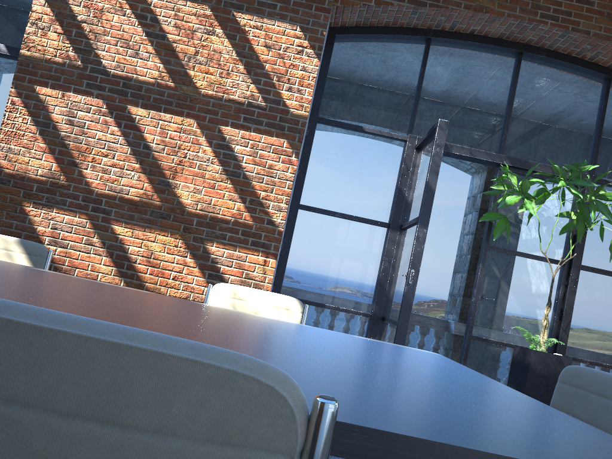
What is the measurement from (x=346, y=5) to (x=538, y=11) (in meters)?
1.65

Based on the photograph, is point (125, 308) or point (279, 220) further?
point (279, 220)

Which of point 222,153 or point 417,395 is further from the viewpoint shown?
point 222,153

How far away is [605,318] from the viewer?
4837mm

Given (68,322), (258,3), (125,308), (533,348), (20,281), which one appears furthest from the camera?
(258,3)

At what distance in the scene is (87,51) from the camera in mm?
4365

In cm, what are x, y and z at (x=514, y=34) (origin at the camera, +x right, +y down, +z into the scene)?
(189, -195, 478)

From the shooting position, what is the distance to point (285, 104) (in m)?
4.39

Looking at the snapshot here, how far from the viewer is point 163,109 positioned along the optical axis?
4.35 meters

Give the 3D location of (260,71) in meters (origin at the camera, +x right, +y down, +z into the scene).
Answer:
(-0.38, -1.49, 4.40)

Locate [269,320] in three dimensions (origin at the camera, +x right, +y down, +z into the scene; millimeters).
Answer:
(-161, 313, 2365)

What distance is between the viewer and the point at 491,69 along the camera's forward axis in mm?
4953

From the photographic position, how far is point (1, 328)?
17.3 inches

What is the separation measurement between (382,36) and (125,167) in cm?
260

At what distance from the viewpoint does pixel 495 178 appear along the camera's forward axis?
490cm

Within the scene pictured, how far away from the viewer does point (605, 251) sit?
4.88 m

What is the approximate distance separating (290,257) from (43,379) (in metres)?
4.35

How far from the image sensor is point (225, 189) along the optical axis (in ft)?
14.2

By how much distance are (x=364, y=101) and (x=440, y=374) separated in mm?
3687

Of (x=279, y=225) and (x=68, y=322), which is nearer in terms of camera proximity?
(x=68, y=322)

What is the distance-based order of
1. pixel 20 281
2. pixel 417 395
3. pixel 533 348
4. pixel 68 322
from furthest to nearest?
pixel 533 348 → pixel 20 281 → pixel 417 395 → pixel 68 322

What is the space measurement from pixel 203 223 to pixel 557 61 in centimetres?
357

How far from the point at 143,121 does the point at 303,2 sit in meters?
1.67
